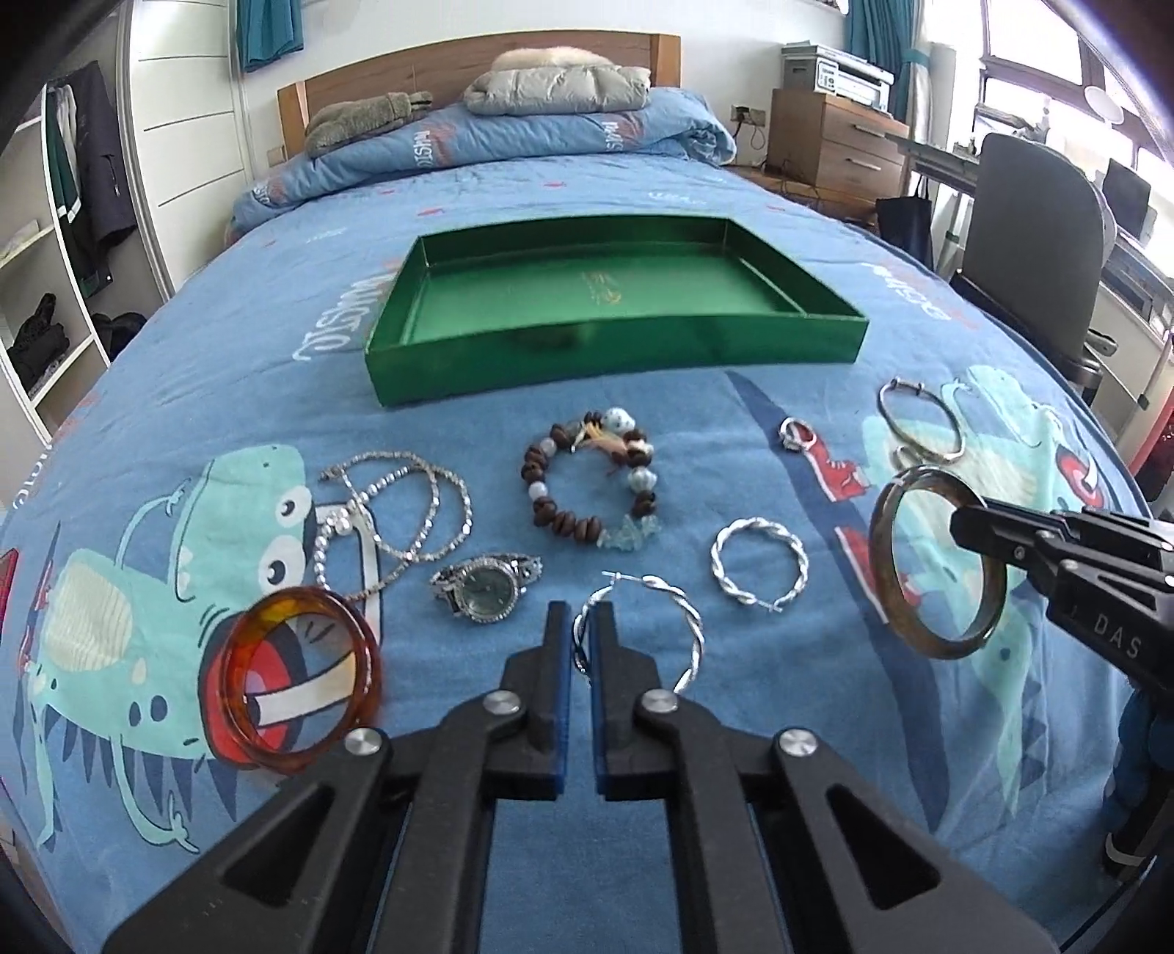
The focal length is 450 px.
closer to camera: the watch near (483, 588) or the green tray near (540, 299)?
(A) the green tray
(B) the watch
B
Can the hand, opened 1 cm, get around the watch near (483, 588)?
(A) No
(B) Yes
A
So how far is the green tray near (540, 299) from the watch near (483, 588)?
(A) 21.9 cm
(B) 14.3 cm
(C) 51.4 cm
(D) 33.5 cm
A
